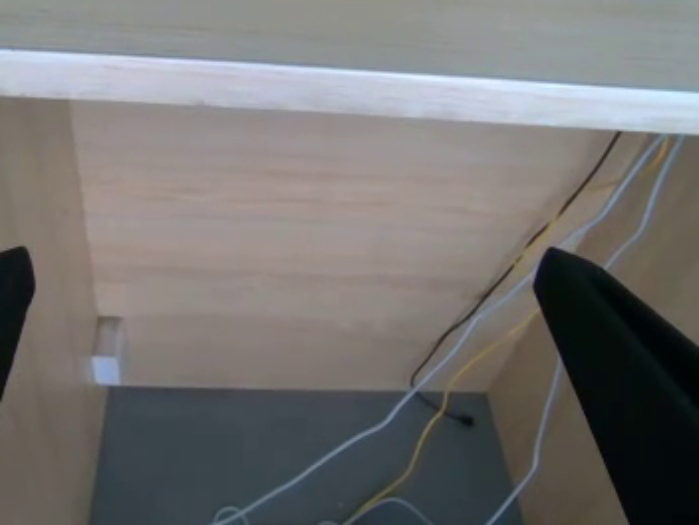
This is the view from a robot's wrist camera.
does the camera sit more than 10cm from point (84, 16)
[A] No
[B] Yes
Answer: B
